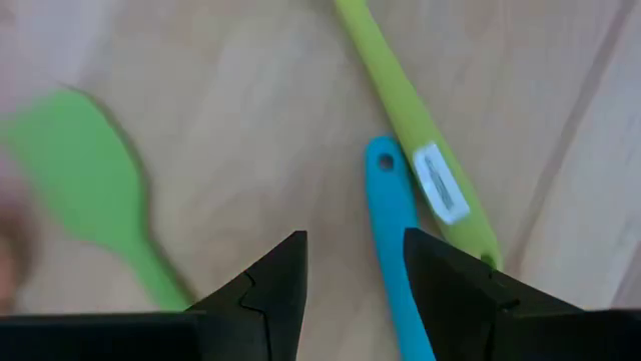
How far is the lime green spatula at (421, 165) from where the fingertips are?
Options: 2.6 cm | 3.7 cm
3.7 cm
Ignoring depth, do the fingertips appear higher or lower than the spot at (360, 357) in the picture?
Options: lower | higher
higher
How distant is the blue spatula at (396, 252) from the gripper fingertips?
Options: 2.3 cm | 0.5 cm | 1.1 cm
2.3 cm
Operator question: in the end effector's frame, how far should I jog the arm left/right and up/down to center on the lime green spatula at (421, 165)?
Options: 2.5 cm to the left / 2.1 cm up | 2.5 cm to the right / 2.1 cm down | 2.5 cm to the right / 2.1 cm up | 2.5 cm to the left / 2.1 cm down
2.5 cm to the right / 2.1 cm up
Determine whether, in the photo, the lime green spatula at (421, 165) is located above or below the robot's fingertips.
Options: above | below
above
